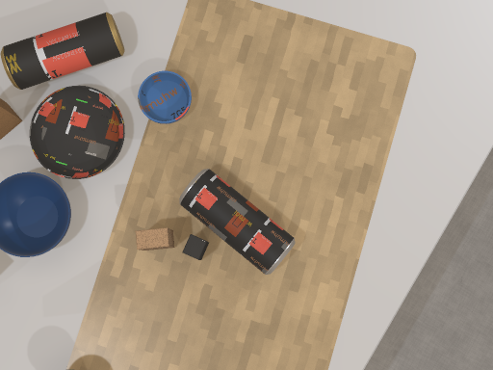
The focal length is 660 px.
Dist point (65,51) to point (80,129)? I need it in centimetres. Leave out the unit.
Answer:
9.4
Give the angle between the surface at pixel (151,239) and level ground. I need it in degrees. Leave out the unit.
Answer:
0
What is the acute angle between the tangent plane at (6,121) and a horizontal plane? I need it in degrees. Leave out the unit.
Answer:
90
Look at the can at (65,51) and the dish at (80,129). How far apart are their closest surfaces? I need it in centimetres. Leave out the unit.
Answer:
1.4
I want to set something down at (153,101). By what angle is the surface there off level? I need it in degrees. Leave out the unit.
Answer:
0
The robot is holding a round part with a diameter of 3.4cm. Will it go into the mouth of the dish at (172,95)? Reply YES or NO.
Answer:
YES.
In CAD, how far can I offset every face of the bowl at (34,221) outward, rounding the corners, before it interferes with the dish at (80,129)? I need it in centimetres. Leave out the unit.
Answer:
0.9
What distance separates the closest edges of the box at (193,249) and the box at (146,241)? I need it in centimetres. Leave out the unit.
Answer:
1.5
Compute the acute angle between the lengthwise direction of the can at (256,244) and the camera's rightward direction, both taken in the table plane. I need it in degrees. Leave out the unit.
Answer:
39
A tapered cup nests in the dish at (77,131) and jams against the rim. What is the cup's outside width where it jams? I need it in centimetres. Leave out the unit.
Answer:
10.8
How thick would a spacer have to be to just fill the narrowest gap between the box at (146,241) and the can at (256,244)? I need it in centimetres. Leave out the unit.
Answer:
2.8
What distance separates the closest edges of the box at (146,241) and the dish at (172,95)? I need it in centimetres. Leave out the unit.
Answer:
12.5
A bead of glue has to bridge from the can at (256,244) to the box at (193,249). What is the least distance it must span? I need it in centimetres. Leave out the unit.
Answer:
1.2
